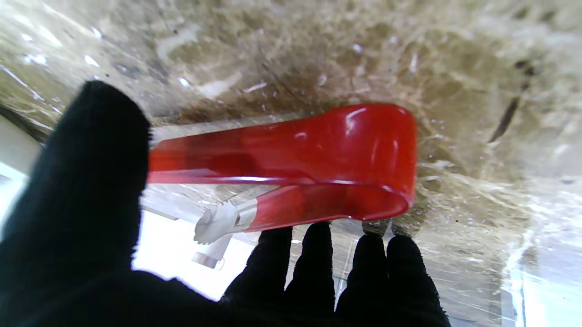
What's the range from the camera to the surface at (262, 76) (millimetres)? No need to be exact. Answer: 79 mm
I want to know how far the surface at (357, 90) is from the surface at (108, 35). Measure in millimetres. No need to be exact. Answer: 85 mm
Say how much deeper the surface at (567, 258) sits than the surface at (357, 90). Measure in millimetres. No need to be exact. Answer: 52 mm
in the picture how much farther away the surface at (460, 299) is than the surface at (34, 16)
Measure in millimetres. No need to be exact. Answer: 195 mm
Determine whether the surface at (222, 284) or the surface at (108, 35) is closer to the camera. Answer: the surface at (108, 35)
